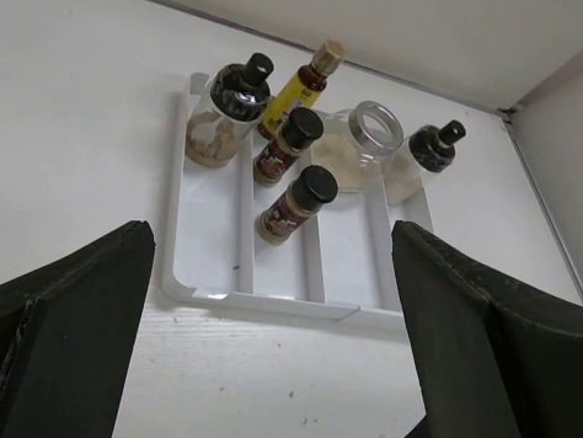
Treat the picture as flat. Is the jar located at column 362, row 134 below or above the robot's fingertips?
Above
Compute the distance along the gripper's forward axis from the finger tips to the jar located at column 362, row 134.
293 millimetres
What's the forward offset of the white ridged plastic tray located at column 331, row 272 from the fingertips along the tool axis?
179 millimetres
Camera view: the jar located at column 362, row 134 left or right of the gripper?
Right
